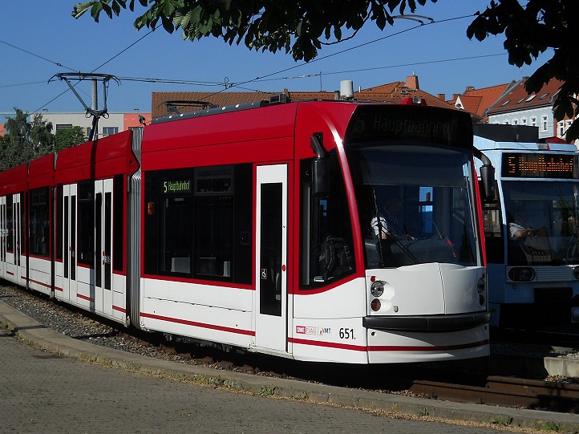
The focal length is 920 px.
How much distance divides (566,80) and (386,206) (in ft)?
12.2

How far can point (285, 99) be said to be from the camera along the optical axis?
11287 millimetres

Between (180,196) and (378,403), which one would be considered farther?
(180,196)

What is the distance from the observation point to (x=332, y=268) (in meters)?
9.89

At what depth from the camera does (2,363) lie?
1223cm

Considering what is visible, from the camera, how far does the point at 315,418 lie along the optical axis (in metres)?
8.23

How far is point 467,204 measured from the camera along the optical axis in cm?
1044

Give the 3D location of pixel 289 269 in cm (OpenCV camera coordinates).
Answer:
(0, 60, 1041)

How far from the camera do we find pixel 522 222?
50.3ft

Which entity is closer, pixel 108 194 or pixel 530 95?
pixel 530 95

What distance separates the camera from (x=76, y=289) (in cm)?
1826

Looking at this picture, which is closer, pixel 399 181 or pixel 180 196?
pixel 399 181

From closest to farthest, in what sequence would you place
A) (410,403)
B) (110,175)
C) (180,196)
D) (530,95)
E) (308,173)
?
(530,95)
(410,403)
(308,173)
(180,196)
(110,175)

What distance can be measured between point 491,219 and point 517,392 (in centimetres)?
564

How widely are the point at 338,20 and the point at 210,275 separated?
17.5 ft

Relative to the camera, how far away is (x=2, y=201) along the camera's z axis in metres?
28.7

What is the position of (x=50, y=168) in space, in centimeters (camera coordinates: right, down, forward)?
(-545, -110, 2101)

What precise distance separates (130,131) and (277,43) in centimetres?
515

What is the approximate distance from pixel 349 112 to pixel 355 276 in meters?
1.77

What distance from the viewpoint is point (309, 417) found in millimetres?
8266

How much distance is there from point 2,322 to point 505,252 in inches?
365

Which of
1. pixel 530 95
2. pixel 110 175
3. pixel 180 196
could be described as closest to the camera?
pixel 530 95

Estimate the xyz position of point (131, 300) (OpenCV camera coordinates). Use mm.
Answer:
(-2440, 1285, 14146)
